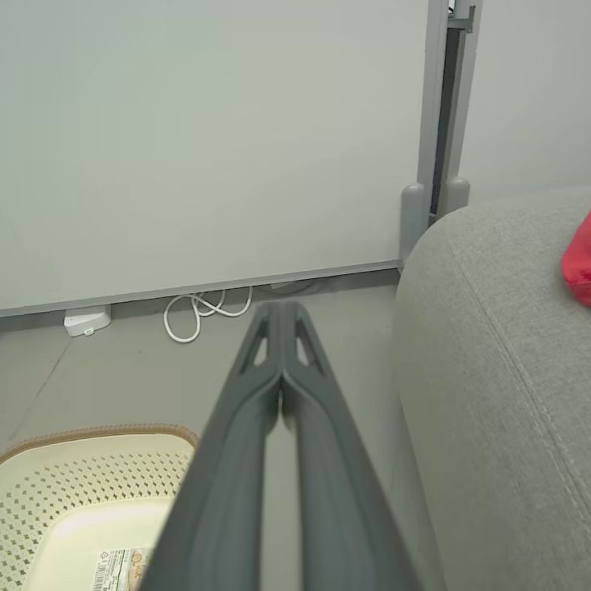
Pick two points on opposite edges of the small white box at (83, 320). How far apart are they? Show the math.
Real span ~ 10.0 cm
Endpoints: (64, 323), (110, 318)
Span in the image = sqrt((110 - 64)**2 + (323 - 318)**2) = 46 px
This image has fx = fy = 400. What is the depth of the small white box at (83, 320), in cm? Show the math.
Depth = focal length * real span / span in the image = 400 * 10.0 / 46 = 87.0 cm
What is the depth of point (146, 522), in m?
0.54
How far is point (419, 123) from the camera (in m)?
0.65
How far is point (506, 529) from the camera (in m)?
0.24
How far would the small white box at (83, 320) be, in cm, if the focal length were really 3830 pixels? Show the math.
Depth = focal length * real span / span in the image = 3830 * 10.0 / 46 = 832.6 cm
